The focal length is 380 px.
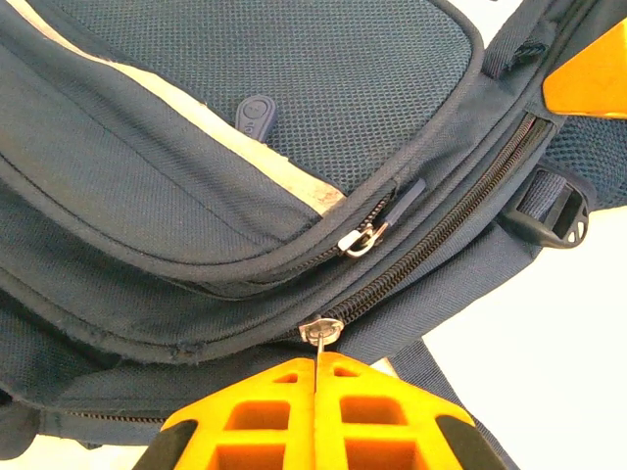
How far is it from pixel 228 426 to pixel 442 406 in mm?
37

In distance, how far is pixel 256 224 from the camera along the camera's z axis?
11.7cm

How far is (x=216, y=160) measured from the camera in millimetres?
119

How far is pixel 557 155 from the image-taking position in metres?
0.178

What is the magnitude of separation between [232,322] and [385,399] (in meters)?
0.069

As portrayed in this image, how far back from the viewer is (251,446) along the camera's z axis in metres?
0.059

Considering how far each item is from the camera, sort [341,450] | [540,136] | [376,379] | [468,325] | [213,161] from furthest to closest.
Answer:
[468,325] > [540,136] > [213,161] > [376,379] > [341,450]

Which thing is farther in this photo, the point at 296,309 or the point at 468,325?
the point at 468,325

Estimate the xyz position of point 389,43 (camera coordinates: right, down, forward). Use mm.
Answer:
(30, -72, 144)

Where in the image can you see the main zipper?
(321, 330)

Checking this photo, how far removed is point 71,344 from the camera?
15.0cm

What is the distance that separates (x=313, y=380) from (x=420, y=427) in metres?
0.023

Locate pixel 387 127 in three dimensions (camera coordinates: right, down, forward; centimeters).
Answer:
(2.6, -3.6, 12.9)

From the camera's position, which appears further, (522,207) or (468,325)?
(468,325)

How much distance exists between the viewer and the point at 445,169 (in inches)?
5.76

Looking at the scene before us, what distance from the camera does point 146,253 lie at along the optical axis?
11.1cm

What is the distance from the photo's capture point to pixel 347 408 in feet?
0.234
